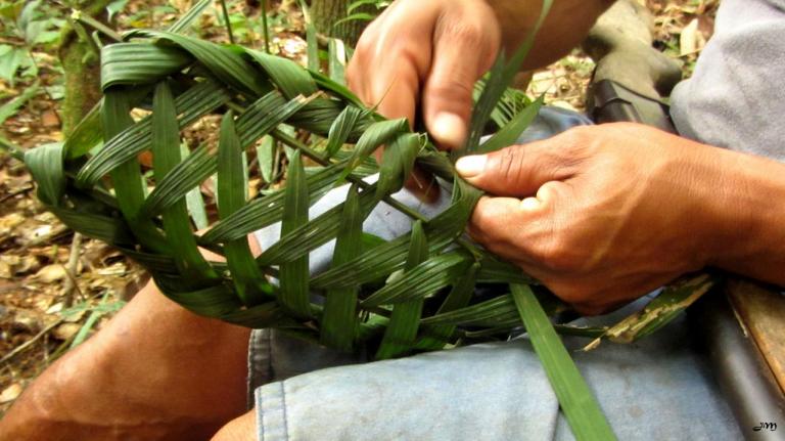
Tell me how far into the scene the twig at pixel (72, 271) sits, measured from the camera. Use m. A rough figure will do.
The depth is 0.92m.
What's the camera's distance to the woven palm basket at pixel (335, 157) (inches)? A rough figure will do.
I'd say 21in.
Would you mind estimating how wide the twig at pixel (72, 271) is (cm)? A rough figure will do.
roughly 1cm
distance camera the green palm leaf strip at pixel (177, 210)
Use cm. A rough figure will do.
50cm from the camera.
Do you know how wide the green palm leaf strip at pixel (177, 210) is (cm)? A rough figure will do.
It measures about 2cm.
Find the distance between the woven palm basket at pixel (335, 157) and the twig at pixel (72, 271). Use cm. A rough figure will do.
My estimate is 47cm.
